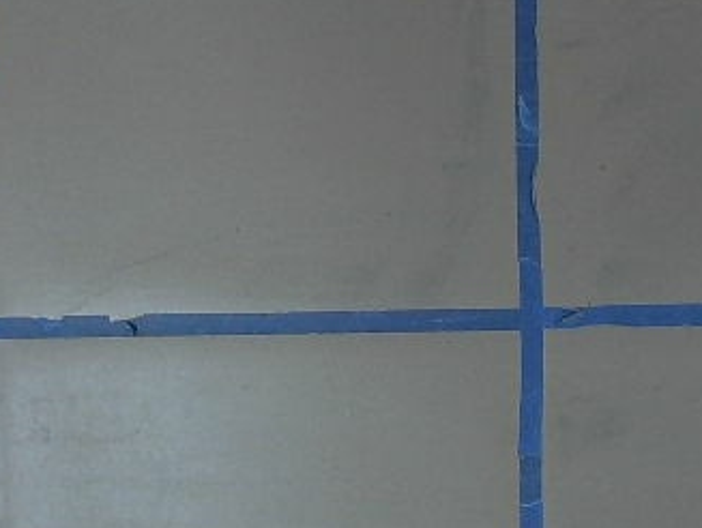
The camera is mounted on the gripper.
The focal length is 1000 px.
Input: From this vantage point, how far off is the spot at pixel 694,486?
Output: 0.439 metres
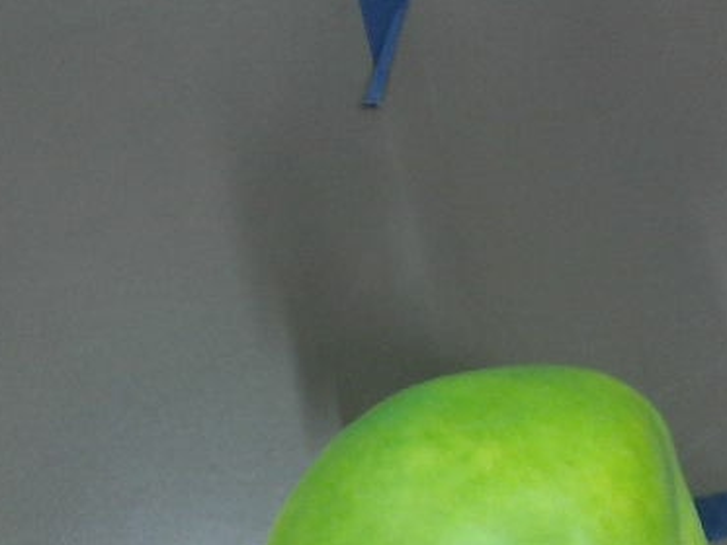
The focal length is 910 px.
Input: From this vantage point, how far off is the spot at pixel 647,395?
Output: 0.185 metres
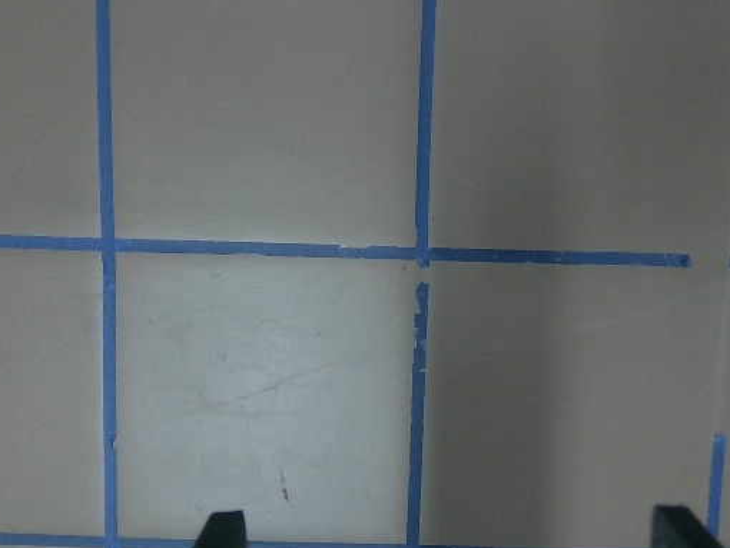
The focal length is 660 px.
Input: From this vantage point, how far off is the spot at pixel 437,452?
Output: 0.523 metres
